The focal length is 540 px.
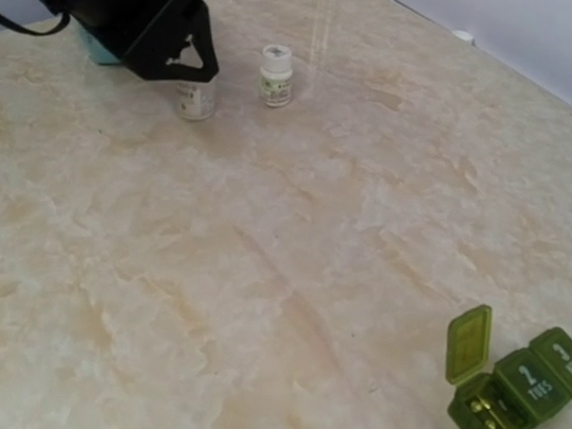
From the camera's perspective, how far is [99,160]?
0.411 m

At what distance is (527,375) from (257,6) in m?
0.539

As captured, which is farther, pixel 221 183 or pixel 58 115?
pixel 58 115

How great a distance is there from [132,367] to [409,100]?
1.190 ft

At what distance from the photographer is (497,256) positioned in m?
0.370

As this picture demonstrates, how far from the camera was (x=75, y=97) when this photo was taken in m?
0.475

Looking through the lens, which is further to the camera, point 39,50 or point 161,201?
point 39,50

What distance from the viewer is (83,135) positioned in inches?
17.08

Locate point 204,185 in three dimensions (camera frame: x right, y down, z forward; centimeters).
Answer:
(-6.1, -2.2, 40.0)

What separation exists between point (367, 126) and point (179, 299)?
240mm

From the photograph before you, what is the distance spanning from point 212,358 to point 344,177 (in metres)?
0.186

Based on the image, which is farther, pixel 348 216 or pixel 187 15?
pixel 348 216

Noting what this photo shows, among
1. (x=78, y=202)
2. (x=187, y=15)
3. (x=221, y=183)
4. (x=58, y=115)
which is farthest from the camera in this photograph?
(x=58, y=115)

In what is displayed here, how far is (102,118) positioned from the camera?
1.488ft

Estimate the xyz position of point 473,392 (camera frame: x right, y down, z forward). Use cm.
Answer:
(10.0, 9.5, 27.1)

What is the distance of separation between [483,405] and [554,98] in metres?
0.412

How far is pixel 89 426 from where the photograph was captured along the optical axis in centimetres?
25.9

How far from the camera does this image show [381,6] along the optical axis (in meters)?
0.686

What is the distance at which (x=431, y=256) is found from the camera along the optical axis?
14.40 inches

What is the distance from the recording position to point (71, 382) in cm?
27.6

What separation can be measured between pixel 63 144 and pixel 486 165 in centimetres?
35.6

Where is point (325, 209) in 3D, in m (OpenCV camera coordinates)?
(0.028, -0.003, 0.391)

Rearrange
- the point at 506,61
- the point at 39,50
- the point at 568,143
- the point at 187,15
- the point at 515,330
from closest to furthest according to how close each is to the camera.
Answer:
1. the point at 515,330
2. the point at 187,15
3. the point at 568,143
4. the point at 39,50
5. the point at 506,61
